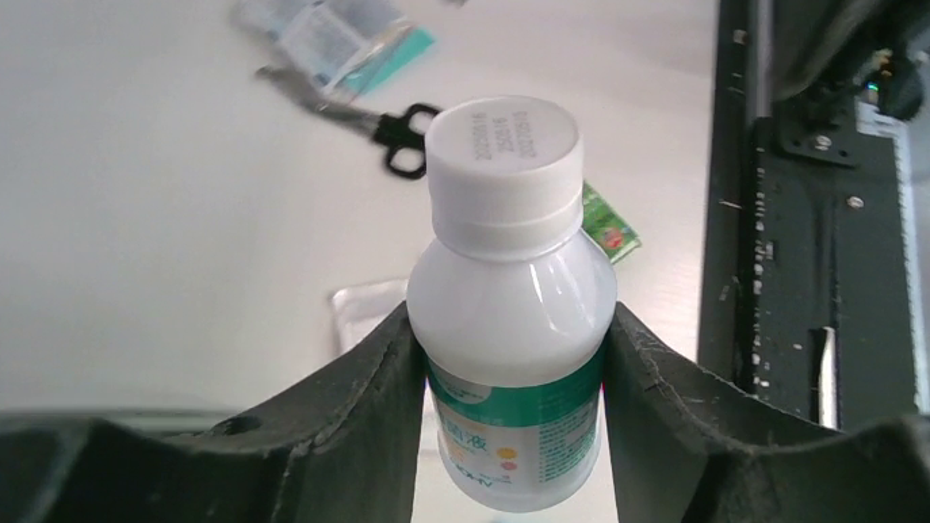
The white bottle at <512, 289> — how wide is it in reality (metres)? -> 0.043
Please tell me the depth of the white bottle at <512, 289> as seen from the camera. I need it in metres. -> 0.110
